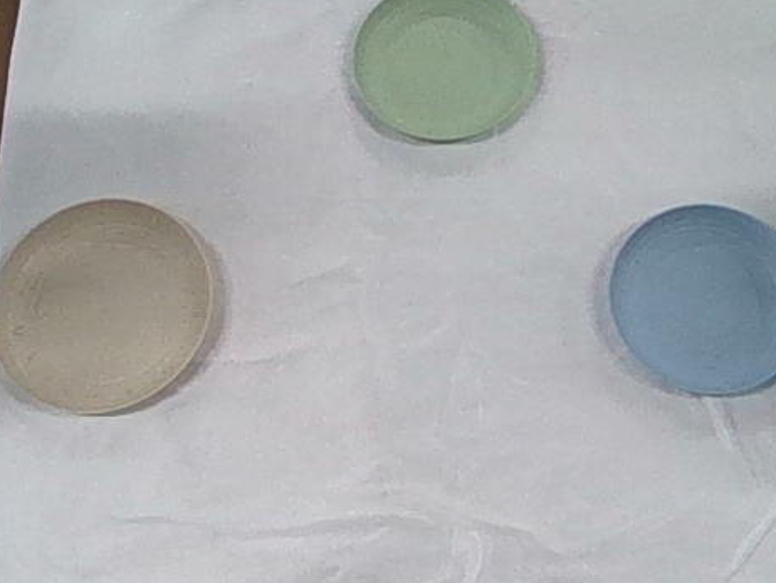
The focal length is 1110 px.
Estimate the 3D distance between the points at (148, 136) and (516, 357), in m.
0.46
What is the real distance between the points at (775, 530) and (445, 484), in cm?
31.0
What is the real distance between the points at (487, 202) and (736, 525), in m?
0.40
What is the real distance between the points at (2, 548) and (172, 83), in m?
0.51
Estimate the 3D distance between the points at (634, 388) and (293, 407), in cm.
33.4
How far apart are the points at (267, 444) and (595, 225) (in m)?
0.40
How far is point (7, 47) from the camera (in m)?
1.23
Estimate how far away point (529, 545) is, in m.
1.02
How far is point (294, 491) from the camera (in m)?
1.05
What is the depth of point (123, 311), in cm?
111.7
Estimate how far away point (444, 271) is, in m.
1.14
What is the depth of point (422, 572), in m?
1.02
